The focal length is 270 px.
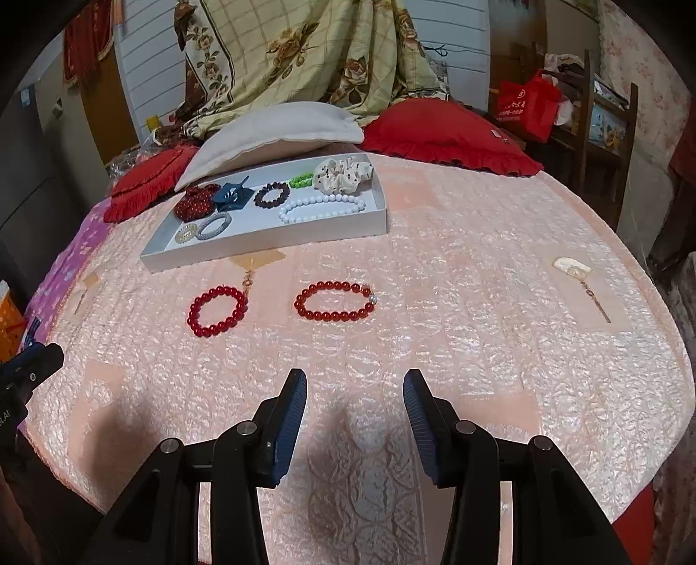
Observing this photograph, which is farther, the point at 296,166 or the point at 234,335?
the point at 296,166

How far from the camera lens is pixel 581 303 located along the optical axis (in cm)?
21.0

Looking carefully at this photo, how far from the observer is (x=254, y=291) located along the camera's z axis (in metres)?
0.260

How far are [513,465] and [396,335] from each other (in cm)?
15.4

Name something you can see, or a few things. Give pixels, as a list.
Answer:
- big-bead red bracelet [218,311]
- small-bead red bracelet [334,301]

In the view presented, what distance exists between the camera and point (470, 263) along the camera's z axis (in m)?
0.258

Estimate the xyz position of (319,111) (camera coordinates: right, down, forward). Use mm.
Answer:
(-64, -416, 450)

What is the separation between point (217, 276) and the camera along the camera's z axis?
28.3 cm

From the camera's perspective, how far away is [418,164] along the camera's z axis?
43.6cm

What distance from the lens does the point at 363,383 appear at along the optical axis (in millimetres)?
189

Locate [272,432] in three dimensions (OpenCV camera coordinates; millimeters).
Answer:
(-25, 40, 77)

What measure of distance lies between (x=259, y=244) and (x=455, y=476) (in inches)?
11.61

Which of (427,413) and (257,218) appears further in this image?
(257,218)

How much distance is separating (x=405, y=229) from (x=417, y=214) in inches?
1.57

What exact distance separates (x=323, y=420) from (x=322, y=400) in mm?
16

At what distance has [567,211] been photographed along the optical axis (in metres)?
0.326

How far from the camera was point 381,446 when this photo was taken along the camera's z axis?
159mm

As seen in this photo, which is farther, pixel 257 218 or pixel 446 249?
pixel 257 218
